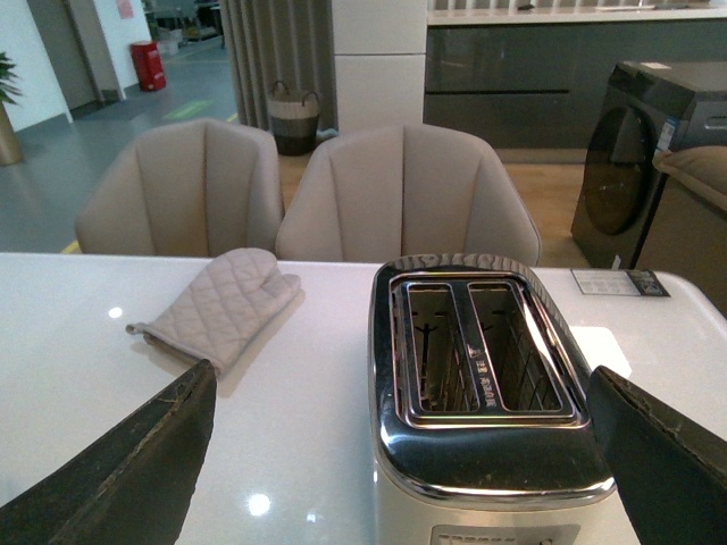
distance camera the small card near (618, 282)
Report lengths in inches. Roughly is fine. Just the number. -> 29
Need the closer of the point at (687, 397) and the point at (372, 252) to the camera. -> point at (687, 397)
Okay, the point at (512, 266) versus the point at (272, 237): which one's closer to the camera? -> point at (512, 266)
